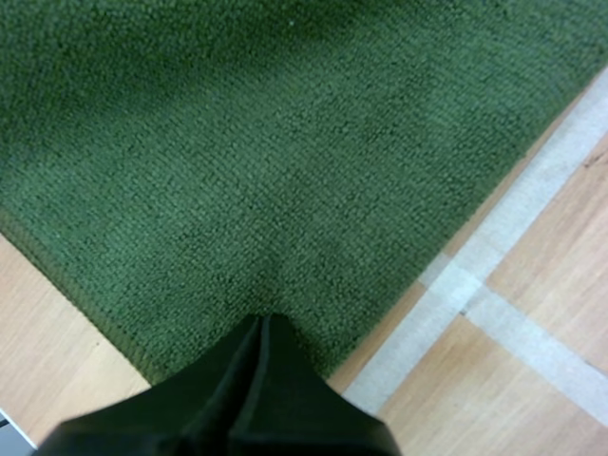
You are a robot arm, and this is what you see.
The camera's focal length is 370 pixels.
The camera sees pixel (x=160, y=279) at a depth of 4.6 inches.
Looking through the camera, pixel (x=177, y=275) is about 4.6 inches away.
Pixel (x=338, y=94) sits 4.5 inches from the camera.
